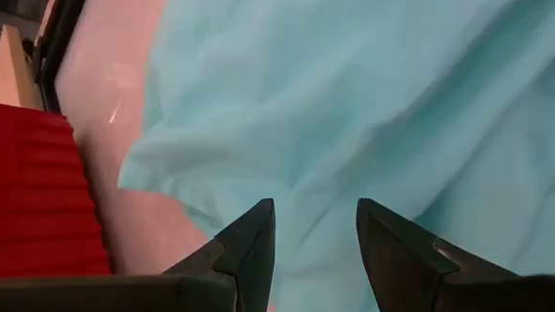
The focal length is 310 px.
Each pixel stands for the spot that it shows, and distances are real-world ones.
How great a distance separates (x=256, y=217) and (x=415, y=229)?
0.043 meters

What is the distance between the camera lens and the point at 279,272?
198mm

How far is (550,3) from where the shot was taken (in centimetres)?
12.6

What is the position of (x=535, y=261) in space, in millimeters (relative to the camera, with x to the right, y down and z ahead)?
(107, 44, 123)

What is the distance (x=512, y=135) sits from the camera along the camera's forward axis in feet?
0.435

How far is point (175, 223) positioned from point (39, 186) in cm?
17.2

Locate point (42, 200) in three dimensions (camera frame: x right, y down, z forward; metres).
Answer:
(-0.248, 0.047, 0.330)

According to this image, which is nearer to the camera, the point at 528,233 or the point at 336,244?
the point at 528,233

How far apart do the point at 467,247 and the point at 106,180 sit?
0.408m

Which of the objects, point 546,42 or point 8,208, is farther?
point 8,208

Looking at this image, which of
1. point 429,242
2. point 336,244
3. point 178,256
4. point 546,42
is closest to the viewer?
point 429,242

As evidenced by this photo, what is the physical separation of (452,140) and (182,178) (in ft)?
0.666

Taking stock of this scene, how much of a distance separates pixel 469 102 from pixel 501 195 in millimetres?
45

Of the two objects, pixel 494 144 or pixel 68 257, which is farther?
pixel 68 257

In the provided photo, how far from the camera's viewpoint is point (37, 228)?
0.306 m

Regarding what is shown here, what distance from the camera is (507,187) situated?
13.2 centimetres

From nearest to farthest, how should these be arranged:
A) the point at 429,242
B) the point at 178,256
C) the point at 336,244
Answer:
the point at 429,242 < the point at 336,244 < the point at 178,256

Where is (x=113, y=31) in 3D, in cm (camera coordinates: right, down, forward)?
(-22.3, -17.1, 42.8)

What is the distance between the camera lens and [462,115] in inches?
5.65

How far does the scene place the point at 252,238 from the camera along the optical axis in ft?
0.245

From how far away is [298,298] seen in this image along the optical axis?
0.194 m

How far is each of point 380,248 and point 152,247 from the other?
29.1cm

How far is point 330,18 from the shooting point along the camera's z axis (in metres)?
0.195
